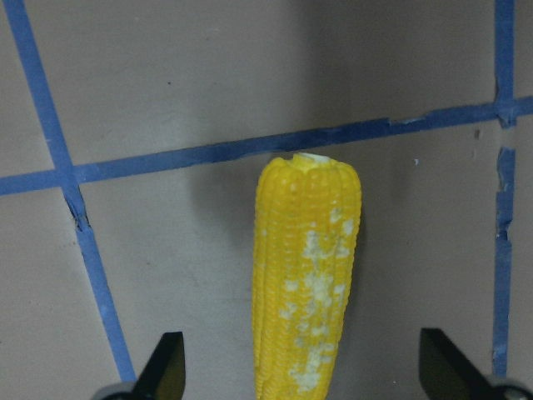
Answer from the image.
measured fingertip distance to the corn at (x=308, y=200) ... 59 mm
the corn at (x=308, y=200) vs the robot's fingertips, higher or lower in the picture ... higher
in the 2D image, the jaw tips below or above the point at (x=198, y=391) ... above
